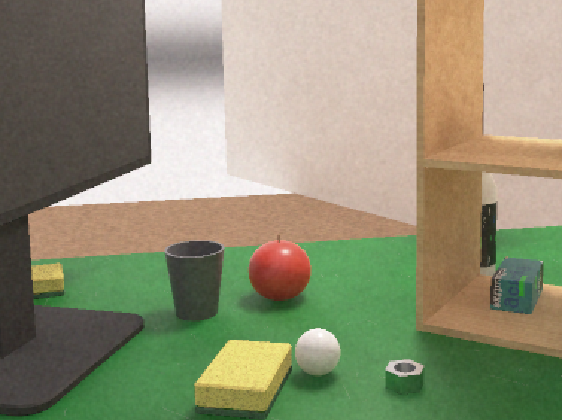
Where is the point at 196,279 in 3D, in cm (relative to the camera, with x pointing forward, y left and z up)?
(90.2, 9.2, -7.4)

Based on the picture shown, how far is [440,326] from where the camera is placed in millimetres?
860

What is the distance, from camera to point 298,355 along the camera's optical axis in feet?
2.509

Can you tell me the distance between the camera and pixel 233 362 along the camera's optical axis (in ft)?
2.448

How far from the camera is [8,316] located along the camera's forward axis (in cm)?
81.6

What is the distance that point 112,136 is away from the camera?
0.969 m

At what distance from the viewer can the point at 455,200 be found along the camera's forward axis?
0.918m

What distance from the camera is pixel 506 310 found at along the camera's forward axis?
0.895m

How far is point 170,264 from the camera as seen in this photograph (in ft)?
2.978

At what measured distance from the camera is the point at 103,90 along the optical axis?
94.1cm
